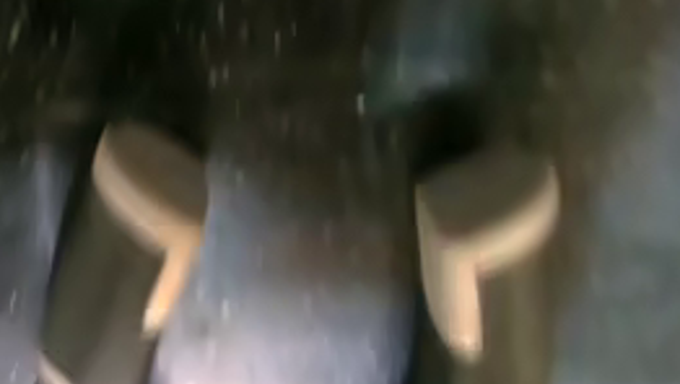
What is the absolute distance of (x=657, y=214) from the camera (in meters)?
0.101

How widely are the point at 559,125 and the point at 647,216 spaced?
0.016 meters

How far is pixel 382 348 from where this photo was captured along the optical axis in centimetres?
10.5

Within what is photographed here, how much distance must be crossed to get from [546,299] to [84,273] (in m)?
0.052

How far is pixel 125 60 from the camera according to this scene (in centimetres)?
8.4

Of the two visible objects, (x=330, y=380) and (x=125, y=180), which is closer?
(x=125, y=180)

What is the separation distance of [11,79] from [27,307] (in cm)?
2.9

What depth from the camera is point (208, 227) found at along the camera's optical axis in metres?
0.094

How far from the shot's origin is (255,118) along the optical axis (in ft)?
0.292

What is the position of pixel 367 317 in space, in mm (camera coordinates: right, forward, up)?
(3, 103, -15)

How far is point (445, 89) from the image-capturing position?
0.298ft

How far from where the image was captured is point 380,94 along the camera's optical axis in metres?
0.090

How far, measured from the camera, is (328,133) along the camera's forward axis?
0.091 m

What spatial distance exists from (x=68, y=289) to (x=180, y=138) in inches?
0.83

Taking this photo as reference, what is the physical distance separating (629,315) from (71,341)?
0.213 feet

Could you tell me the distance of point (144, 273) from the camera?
8.8 centimetres

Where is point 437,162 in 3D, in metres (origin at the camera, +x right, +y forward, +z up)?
(0.010, 0.095, 0.003)

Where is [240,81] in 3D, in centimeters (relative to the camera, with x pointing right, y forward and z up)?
(-1.0, 8.7, 1.1)

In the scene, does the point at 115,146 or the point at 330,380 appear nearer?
the point at 115,146
